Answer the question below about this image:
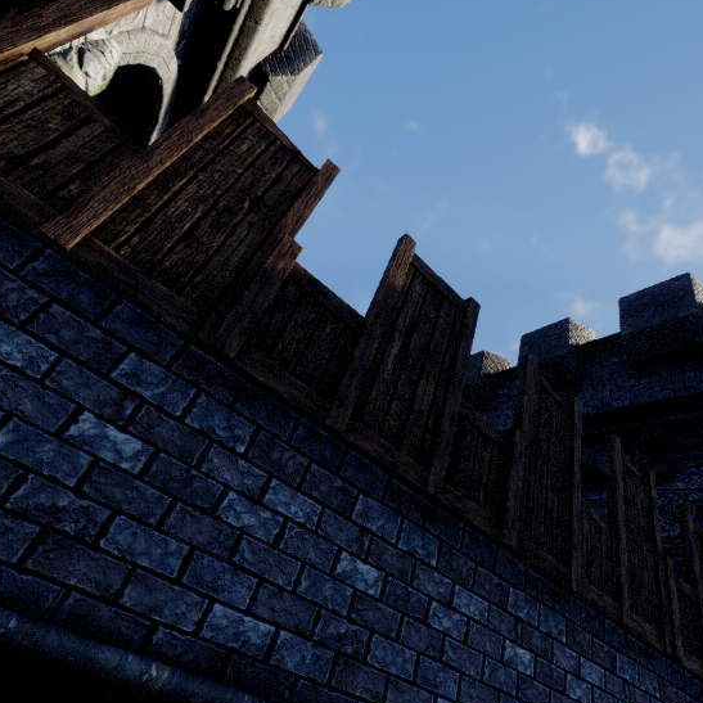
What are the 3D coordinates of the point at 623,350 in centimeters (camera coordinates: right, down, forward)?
(600, -3, 894)

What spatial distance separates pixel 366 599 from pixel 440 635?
77 cm

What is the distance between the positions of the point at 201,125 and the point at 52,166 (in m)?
1.07

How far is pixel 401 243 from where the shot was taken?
400 centimetres

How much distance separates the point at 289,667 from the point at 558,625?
295cm

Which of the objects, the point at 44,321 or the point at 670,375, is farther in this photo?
the point at 670,375

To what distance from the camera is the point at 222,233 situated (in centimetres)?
289

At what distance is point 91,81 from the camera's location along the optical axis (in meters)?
3.53

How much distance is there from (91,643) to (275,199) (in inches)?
117

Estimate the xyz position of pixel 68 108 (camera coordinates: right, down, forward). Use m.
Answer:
(-1.71, -1.47, 2.52)

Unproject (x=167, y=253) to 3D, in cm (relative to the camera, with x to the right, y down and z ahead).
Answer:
(-115, -61, 260)

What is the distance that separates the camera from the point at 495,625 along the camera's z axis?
3.53 meters

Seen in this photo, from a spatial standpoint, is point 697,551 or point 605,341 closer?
point 697,551

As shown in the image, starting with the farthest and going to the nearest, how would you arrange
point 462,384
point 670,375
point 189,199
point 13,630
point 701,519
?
point 670,375 → point 701,519 → point 462,384 → point 189,199 → point 13,630

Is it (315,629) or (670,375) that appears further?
(670,375)

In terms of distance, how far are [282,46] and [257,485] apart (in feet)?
23.3

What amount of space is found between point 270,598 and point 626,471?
16.5 ft

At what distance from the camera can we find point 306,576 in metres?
2.71

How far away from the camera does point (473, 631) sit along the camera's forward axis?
337cm

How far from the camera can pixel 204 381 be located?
2.73 m

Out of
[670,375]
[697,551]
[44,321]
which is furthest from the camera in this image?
[670,375]

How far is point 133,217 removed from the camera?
254 centimetres

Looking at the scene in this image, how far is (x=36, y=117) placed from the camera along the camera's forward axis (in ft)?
7.86
